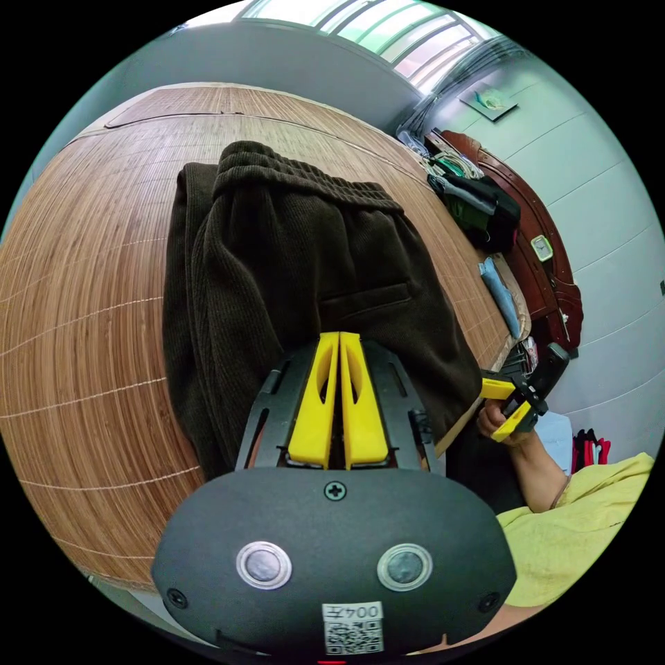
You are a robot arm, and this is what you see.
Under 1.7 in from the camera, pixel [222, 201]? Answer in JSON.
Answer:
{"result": false}
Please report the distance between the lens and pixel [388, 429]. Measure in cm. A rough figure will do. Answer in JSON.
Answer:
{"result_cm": 7}
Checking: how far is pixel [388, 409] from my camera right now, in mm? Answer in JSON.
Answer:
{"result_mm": 76}
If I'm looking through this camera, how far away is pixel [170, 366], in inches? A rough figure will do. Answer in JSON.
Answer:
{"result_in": 4}
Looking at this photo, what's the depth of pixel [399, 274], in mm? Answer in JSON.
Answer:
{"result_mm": 179}
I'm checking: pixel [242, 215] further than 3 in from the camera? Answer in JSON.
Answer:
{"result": true}
